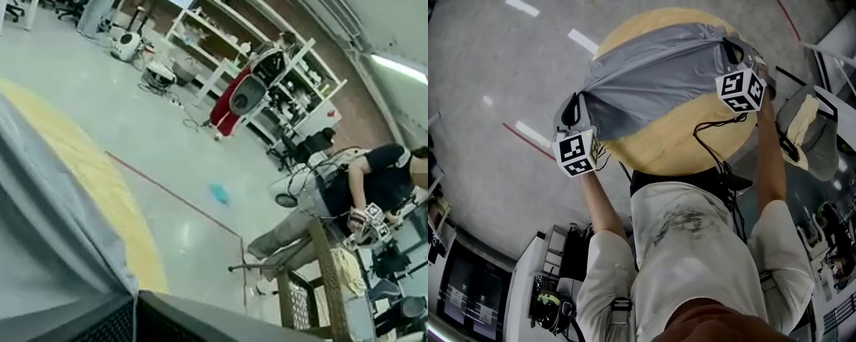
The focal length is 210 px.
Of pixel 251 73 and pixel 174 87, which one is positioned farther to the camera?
pixel 174 87

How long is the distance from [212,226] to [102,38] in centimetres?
322.8

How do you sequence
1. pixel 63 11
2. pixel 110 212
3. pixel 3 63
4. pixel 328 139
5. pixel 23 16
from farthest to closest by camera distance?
1. pixel 328 139
2. pixel 63 11
3. pixel 23 16
4. pixel 3 63
5. pixel 110 212

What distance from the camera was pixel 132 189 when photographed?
1.192m

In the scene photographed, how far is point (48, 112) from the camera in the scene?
0.671 ft

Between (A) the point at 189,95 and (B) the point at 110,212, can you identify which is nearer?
(B) the point at 110,212

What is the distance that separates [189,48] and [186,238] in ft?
11.920

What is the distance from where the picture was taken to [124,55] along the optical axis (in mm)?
2427

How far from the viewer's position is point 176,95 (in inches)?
110.98

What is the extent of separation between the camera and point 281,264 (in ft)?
3.898

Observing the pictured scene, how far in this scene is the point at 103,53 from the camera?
7.421ft

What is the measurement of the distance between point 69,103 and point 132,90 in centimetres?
88.6

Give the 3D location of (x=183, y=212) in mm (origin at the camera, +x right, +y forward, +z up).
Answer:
(-196, 1391, -278)

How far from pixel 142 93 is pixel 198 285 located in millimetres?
1970

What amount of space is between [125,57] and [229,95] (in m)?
1.441

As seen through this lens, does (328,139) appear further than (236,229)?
Yes

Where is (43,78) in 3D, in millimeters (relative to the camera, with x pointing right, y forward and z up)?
(-1285, 1227, 800)

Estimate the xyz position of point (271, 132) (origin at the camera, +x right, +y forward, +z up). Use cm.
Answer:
(125.5, 469.4, 82.3)

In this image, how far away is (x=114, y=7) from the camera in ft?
10.305

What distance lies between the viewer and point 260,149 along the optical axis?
3931 mm

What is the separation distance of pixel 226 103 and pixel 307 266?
2.116 meters

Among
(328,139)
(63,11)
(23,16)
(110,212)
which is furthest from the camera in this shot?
(328,139)

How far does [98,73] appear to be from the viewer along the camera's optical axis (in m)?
1.842
